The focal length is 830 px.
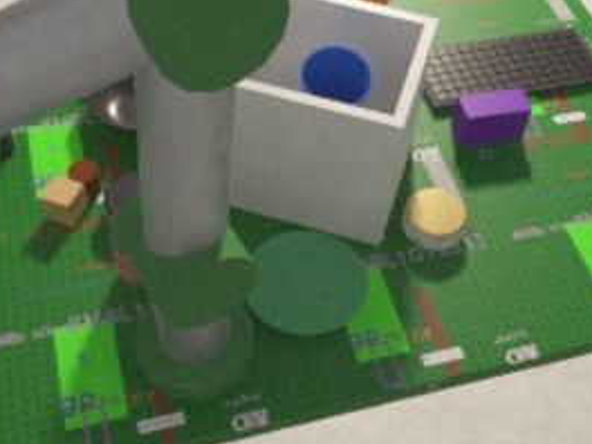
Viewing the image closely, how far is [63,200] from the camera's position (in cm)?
107.5

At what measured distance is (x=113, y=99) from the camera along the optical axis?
1.239m

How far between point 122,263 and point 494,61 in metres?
0.677

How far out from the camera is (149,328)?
970mm

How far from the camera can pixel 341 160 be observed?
0.999m

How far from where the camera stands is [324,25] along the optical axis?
1.094 metres

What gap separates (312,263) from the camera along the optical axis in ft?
3.524

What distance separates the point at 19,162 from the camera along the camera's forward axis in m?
1.167

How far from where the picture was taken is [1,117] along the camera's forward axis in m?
0.630

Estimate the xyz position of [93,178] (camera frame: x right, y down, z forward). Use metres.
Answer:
(-0.264, -0.056, 1.103)

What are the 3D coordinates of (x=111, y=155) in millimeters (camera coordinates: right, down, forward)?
(-258, -92, 1181)

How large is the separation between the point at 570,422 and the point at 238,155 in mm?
1226

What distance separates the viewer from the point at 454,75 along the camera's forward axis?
1291 millimetres

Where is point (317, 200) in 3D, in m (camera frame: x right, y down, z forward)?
(0.028, -0.027, 1.070)
